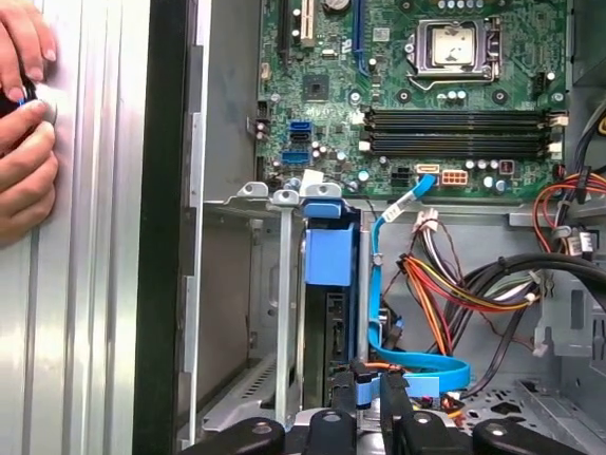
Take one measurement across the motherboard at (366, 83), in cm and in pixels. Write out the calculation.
True size ≈ 24.6 cm
Edge pixels: (259, 83), (565, 85)
Size in the image = √((565 − 259)² + (85 − 83)²) = 306 px
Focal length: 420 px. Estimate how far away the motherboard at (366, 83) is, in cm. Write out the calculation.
Depth = focal length × true size / size in the image = 420 × 24.6 / 306 = 33.8 cm
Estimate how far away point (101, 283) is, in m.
0.379
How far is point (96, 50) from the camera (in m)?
0.385
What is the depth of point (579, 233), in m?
0.286
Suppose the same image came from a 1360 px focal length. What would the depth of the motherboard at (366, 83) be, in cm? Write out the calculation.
Depth = focal length × true size / size in the image = 1360 × 24.6 / 306 = 109.3 cm
